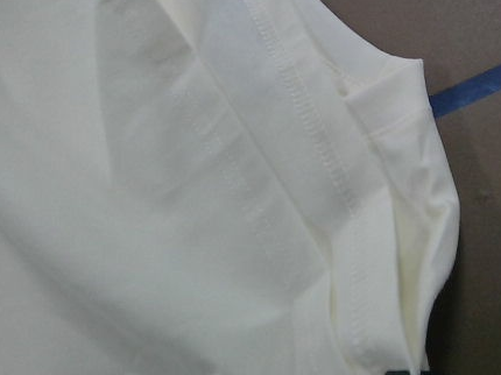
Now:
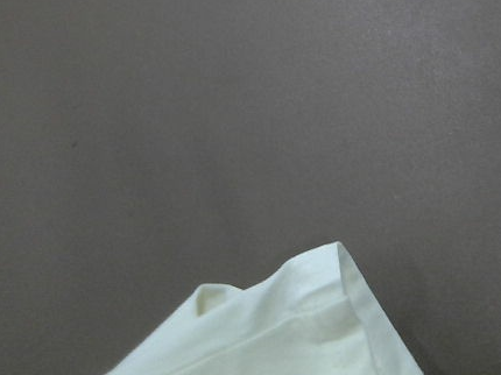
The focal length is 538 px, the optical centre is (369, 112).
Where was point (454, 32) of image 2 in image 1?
out of view
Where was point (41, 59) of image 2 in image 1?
out of view
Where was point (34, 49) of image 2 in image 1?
out of view
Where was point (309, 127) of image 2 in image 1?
out of view
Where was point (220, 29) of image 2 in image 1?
out of view
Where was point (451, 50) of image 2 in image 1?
out of view
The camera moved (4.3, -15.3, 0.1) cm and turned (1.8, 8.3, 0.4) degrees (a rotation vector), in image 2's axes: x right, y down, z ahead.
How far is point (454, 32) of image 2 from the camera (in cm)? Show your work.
In image 1: out of view, so can't triangulate
Depth ≈ 28.2 cm
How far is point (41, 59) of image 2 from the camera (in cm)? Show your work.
In image 1: out of view, so can't triangulate
Depth ≈ 31.2 cm
